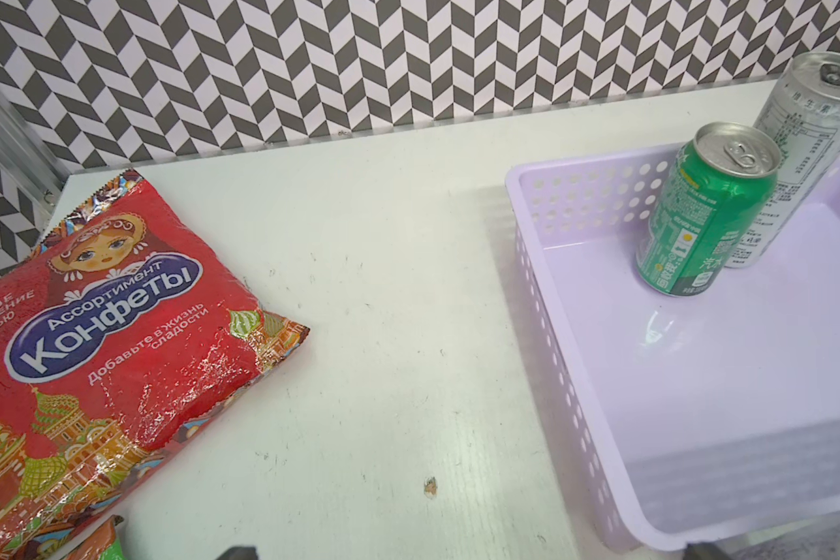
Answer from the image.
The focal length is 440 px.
nearer jaws the lavender basket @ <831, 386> vs the outer green can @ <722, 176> = outer green can
fingertip distance (the red foil snack bag @ <61, 378>) (centimeters) = 33.1
